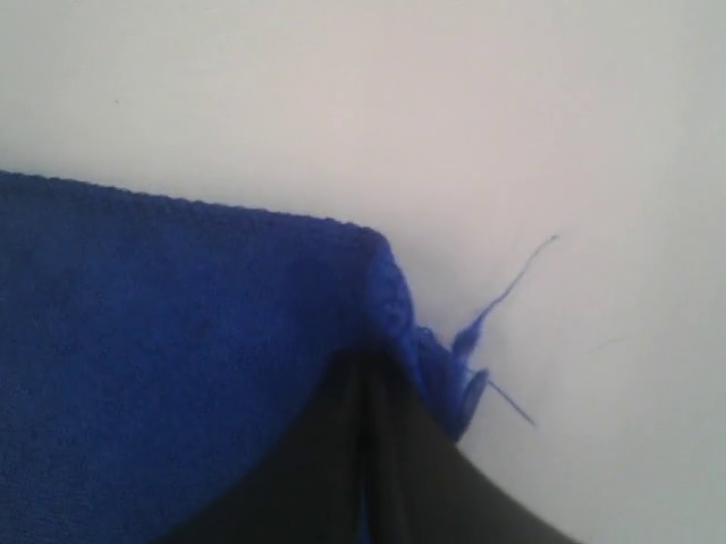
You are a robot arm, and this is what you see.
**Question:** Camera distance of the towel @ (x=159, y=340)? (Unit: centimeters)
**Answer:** 12.8

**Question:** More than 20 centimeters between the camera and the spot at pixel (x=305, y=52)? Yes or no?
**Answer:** No.

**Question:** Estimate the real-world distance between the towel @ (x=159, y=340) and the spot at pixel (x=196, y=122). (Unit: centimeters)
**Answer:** 5.5

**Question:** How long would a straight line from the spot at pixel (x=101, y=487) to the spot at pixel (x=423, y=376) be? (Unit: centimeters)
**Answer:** 7.5

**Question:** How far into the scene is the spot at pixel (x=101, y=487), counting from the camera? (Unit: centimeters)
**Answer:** 12.3

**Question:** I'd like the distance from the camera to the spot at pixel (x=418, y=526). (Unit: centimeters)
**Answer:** 6.1

